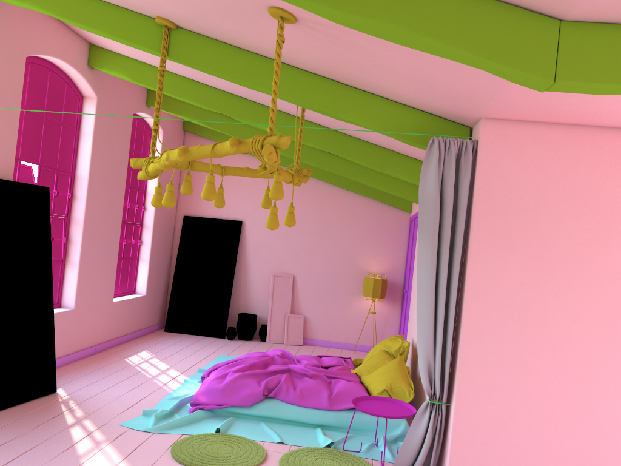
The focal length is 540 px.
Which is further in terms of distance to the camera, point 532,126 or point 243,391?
point 243,391

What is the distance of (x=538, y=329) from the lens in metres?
3.94

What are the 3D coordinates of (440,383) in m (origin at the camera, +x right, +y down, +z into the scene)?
(1.00, 1.11, 4.13)

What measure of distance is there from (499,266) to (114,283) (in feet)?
19.9

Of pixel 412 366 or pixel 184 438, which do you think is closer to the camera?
pixel 184 438

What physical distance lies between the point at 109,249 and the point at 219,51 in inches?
171

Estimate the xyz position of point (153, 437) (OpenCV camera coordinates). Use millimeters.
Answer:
(-1404, 1778, 4818)

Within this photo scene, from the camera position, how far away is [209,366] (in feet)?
25.2

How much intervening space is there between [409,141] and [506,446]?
8.03ft

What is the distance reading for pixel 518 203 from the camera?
398 centimetres

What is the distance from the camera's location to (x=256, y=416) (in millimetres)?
5587

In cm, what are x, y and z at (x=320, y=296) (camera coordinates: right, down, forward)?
(19, 108, 1014)

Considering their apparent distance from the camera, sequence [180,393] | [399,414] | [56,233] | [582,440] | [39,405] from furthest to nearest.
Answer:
[56,233], [180,393], [39,405], [399,414], [582,440]

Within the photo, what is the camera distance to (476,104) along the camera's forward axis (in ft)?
12.4

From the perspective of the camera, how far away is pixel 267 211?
1029 cm

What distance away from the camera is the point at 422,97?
13.3 feet

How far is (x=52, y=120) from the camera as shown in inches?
258

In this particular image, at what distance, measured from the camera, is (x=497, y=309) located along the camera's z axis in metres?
3.97

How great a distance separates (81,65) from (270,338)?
219 inches

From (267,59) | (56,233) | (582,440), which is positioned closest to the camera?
(582,440)

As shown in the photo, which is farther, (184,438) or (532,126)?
(184,438)

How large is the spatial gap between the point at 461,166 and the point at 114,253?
227 inches

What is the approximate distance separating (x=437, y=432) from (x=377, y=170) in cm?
332
